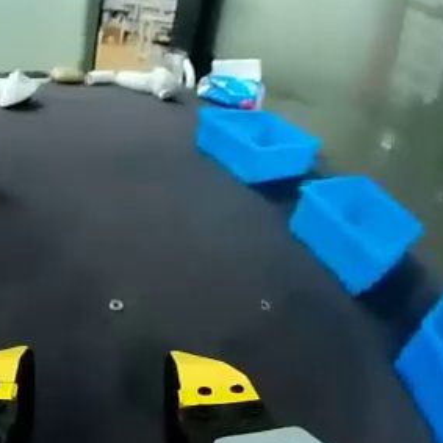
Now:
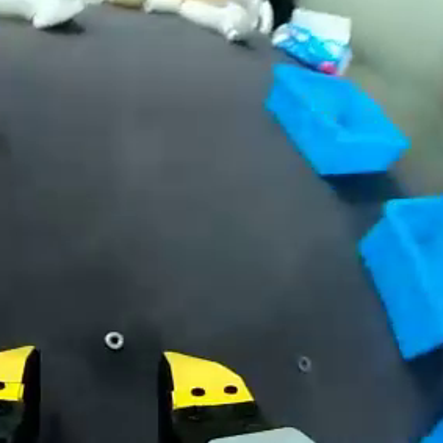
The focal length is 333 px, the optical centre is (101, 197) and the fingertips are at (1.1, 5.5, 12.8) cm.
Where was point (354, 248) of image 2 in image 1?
[286, 229]
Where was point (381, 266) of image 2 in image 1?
[312, 236]
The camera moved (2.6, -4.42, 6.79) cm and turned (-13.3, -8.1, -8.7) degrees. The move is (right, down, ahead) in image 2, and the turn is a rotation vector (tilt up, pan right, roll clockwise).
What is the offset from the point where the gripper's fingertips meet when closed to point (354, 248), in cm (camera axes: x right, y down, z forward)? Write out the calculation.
In image 1: (286, 229)
Lens distortion: noticeable, but triangulation still works here
With the camera's turn undone = (286, 229) rotated by (13.3, 8.1, 8.7) degrees = (350, 185)
Parallax in y = 185 - 248 = -63 px
Pixels from centre = 185 - 197 = -12 px
Depth = (focal length · move down - pixels from centre · move ahead) / parallax = (333 · (-4.42) - (-12) · 6.79) / (-63) = (-1471.86 - (-81.48)) / (-63) = -1390.38 / (-63) = 22.1 cm
Right of the camera ≈ 21.6 cm
Down from the camera ≈ 4.3 cm
From the fingertips = (right, down, depth) - fingertips = (21.6, 4.3, 22.1) - (1.1, 5.5, 12.8) = (20.5, -1.2, 9.3) cm
If I closed now, would that point be between the fingertips? no
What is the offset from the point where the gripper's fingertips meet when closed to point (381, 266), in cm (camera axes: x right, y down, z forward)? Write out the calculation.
In image 1: (312, 236)
Lens distortion: too large to triangulate
Depth by eye ≈ 18.6 cm
Right of the camera ≈ 21.8 cm
Down from the camera ≈ 5.4 cm
From the fingertips = (right, down, depth) - fingertips = (21.8, 5.4, 18.6) - (1.1, 5.5, 12.8) = (20.7, -0.1, 5.8) cm
If I closed now, would that point be between the fingertips? no
